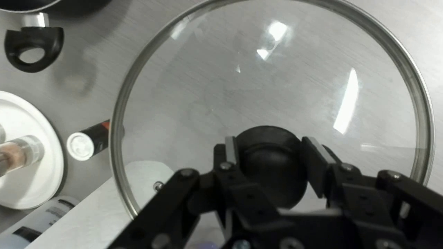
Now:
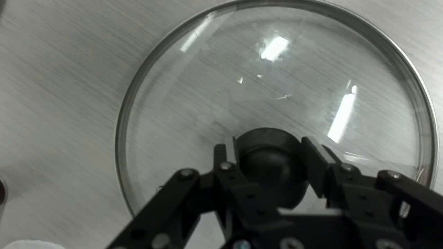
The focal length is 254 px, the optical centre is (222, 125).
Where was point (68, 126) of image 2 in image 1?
[172, 87]
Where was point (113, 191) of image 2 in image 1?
[201, 126]
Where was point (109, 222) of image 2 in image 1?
[198, 145]
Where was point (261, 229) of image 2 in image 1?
on the gripper
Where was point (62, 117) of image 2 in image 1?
[167, 81]
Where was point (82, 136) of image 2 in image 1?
[181, 93]
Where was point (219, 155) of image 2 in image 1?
on the gripper
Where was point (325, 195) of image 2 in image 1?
on the gripper
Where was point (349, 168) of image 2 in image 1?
on the gripper
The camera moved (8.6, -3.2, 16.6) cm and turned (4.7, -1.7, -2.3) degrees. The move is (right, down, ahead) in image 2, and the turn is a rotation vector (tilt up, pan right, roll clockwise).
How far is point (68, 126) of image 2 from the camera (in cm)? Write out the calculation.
Match in image 1: (172, 87)
Lens distortion: small
With the camera's turn undone = (172, 87) rotated by (-4.7, 1.7, 2.3) degrees = (181, 106)
Disparity in x = 181 - 68 = 113 px
Pixels from centre = 181 - 222 = -41 px
Depth = (focal length * move right - pixels from centre * move ahead) / disparity = (254 * 8.6 - (-41) * 16.6) / 113 = (2184.4 - (-680.6)) / 113 = 2865 / 113 = 25.4 cm
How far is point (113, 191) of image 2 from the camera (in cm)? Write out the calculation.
Match in image 1: (201, 126)
Lens distortion: small
With the camera's turn undone = (201, 126) rotated by (-4.7, 1.7, 2.3) degrees = (208, 146)
Disparity in x = 208 - 113 = 95 px
Pixels from centre = 208 - 222 = -14 px
Depth = (focal length * move right - pixels from centre * move ahead) / disparity = (254 * 8.6 - (-14) * 16.6) / 95 = (2184.4 - (-232.4)) / 95 = 2416.8 / 95 = 25.4 cm
